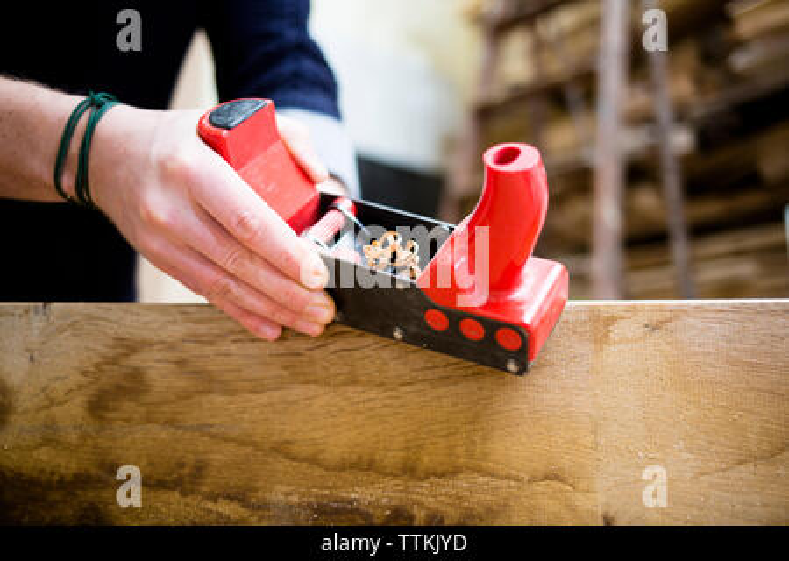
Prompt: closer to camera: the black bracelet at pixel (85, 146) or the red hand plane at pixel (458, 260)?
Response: the red hand plane

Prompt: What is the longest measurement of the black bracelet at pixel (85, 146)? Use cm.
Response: 6.5 cm

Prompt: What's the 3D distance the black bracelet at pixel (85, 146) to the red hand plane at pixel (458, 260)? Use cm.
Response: 22.9 cm

